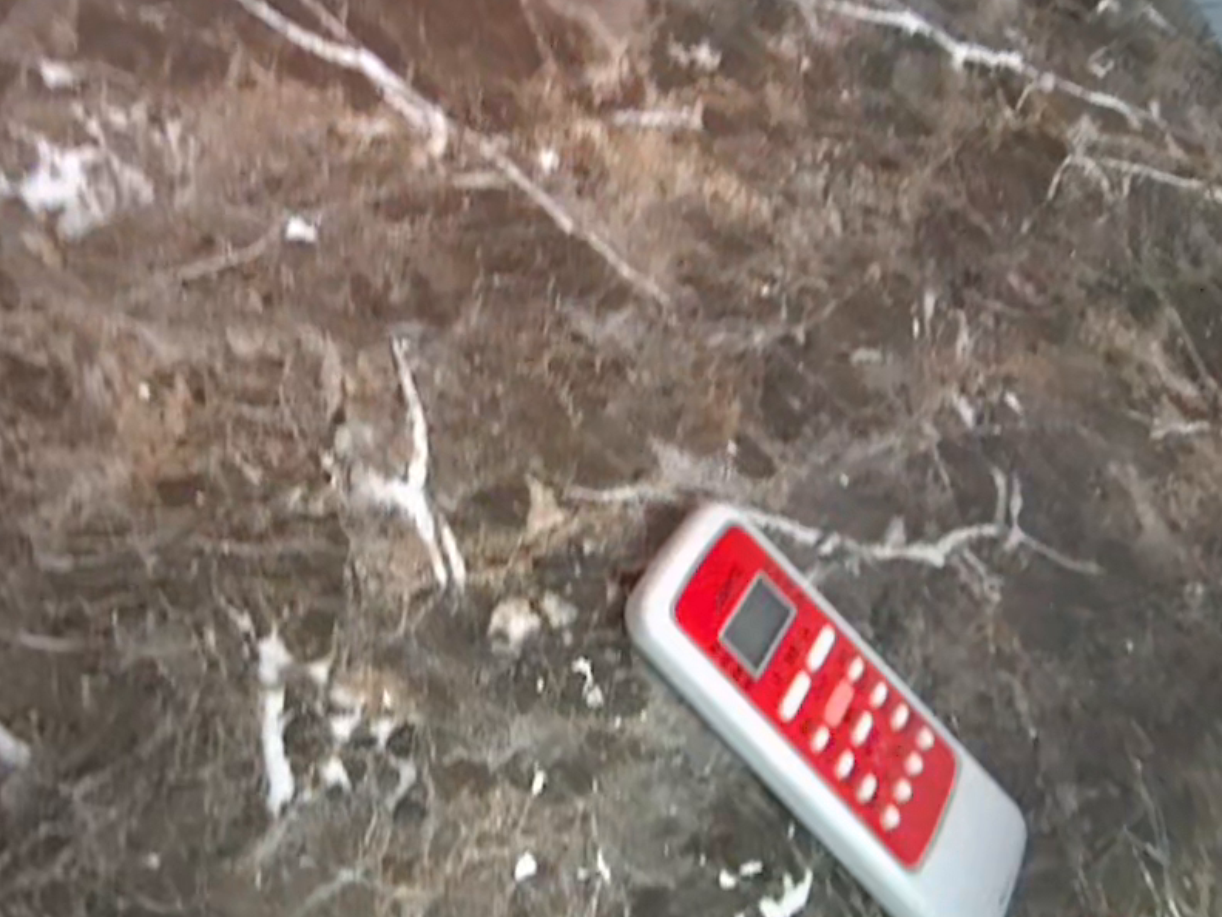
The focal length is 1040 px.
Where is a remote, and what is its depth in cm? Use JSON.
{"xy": [762, 659], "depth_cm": 29.0}
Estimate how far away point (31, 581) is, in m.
0.232
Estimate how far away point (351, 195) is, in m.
0.312
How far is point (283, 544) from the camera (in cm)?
26.0
